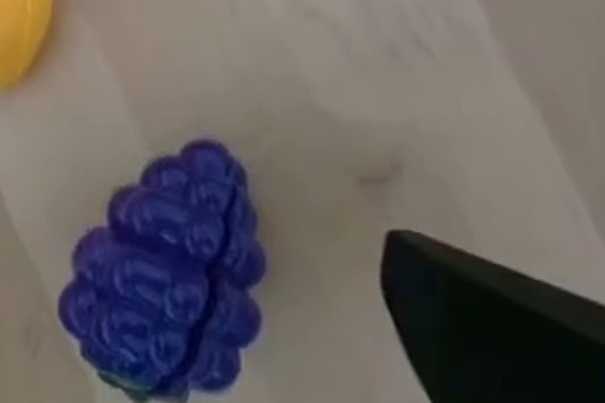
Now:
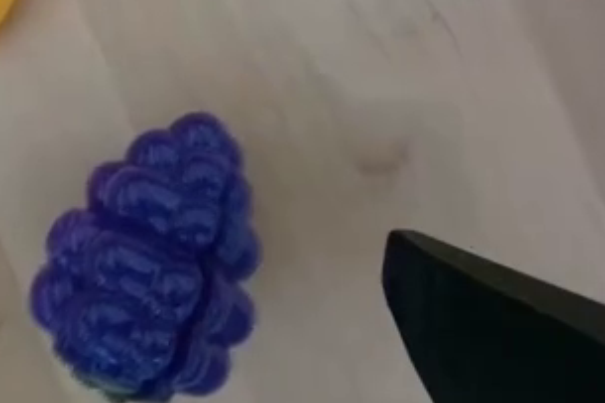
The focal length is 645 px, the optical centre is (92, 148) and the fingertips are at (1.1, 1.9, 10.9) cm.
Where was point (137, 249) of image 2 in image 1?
[152, 261]
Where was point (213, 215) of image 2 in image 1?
[218, 228]
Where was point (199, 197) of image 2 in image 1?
[205, 212]
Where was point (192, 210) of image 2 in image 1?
[199, 224]
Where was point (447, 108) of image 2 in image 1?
[433, 123]
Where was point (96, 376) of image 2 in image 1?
[117, 374]
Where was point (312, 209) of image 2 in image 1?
[313, 222]
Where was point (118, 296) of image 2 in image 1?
[136, 303]
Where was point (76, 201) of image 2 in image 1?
[98, 220]
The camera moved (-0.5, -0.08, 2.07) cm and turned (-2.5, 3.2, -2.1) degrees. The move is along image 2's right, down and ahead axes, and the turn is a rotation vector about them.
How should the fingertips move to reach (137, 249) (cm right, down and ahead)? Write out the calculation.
Same point in image 1: (152, 261)
Lens distortion: small
Without the rotation = (152, 261) rotated by (2.5, -3.2, 2.1) degrees = (112, 233)
Parallax in x = 112 - 137 = -25 px
Pixels from centre = 112 - 92 = 20 px
Depth = (focal length · move right - pixels from centre · move ahead) / parallax = (645 · (-0.5) - 20 · 2.07) / (-25) = (-322.5 - 41.4) / (-25) = -363.9 / (-25) = 14.6 cm
Right of the camera = (x - centre x) · depth / focal length = (137 - 92) · 14.6 / 645 = 1.0 cm
Down from the camera = (y - centre y) · depth / focal length = (249 - 148) · 14.6 / 645 = 2.3 cm
Offset = (right, down, depth) - fingertips = (1.0, 2.3, 14.6) - (1.1, 1.9, 10.9) = (-0.1, 0.4, 3.7) cm
Would the fingertips close on that exact spot? no
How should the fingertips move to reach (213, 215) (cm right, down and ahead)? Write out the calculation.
Same point in image 1: (218, 228)
Lens distortion: small
Without the rotation = (218, 228) rotated by (2.5, -3.2, 2.1) degrees = (178, 203)
Parallax in x = 178 - 213 = -35 px
Pixels from centre = 178 - 92 = 86 px
Depth = (focal length · move right - pixels from centre · move ahead) / parallax = (645 · (-0.5) - 86 · 2.07) / (-35) = (-322.5 - 178.02) / (-35) = -500.52 / (-35) = 14.3 cm
Right of the camera = (x - centre x) · depth / focal length = (213 - 92) · 14.3 / 645 = 2.7 cm
Down from the camera = (y - centre y) · depth / focal length = (215 - 148) · 14.3 / 645 = 1.5 cm
Offset = (right, down, depth) - fingertips = (2.7, 1.5, 14.3) - (1.1, 1.9, 10.9) = (1.6, -0.4, 3.4) cm
Would the fingertips close on that exact spot? no
